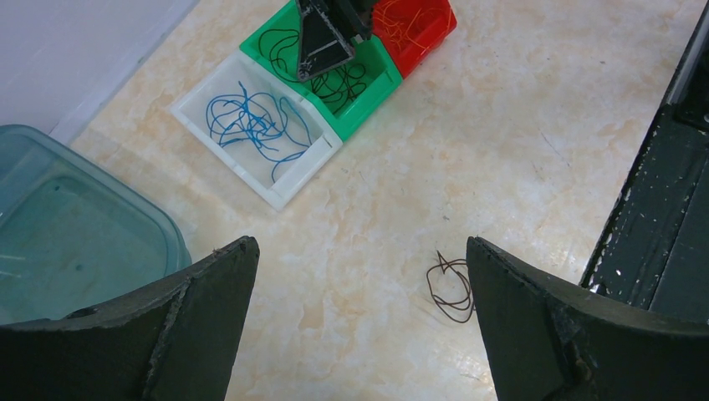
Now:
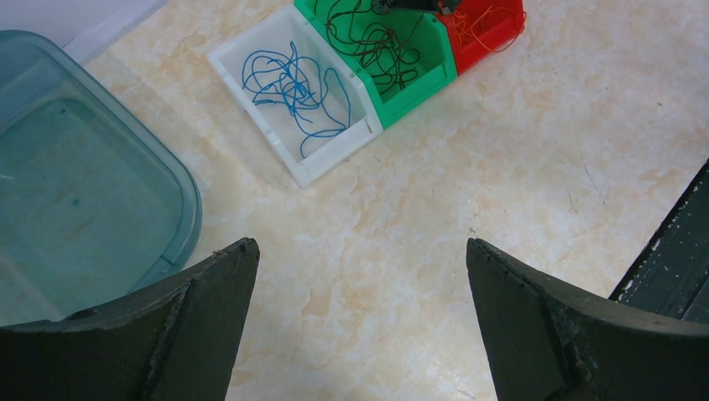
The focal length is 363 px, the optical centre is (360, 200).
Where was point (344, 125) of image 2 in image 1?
[307, 146]
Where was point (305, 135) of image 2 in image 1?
[274, 163]
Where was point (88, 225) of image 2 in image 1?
[92, 286]
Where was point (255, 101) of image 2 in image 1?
[223, 142]
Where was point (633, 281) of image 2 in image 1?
[612, 234]
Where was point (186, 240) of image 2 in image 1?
hidden
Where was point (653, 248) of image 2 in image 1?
[625, 198]
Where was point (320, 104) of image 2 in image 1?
[283, 132]
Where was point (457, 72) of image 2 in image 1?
[401, 75]
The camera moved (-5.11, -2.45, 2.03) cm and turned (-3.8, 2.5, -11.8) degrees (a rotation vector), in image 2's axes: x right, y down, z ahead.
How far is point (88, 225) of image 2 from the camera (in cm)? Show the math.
In image 1: (92, 286)
Lens distortion: small
With the camera's turn undone = (92, 286) rotated by (3.8, -2.5, 11.8) degrees = (59, 204)
Disparity in x = 59 - 88 = -29 px
Pixels from centre = 59 - 360 = -301 px
Depth = (focal length · move right - pixels from centre · move ahead) / disparity = (363 · (-5.11) - (-301) · 2.03) / (-29) = (-1854.93 - (-611.03)) / (-29) = -1243.9 / (-29) = 42.9 cm
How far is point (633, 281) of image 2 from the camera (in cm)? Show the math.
In image 1: (612, 234)
Lens distortion: small
With the camera's turn undone = (612, 234) rotated by (3.8, -2.5, 11.8) degrees = (578, 257)
Disparity in x = 578 - 633 = -55 px
Pixels from centre = 578 - 360 = 218 px
Depth = (focal length · move right - pixels from centre · move ahead) / disparity = (363 · (-5.11) - 218 · 2.03) / (-55) = (-1854.93 - 442.54) / (-55) = -2297.47 / (-55) = 41.8 cm
